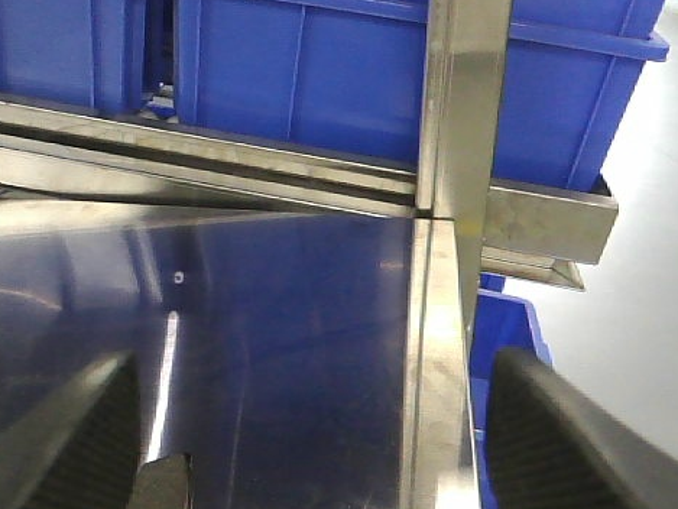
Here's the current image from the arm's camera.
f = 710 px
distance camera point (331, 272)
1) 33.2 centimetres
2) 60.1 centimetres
2) 60.1 centimetres
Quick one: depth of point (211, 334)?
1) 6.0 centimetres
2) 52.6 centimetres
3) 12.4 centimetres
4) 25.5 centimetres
2) 52.6 centimetres
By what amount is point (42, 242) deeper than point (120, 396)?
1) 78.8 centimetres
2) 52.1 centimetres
2) 52.1 centimetres
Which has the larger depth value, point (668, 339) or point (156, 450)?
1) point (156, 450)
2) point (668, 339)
2) point (668, 339)
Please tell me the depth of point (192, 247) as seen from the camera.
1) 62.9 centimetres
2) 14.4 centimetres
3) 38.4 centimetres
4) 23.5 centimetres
1) 62.9 centimetres
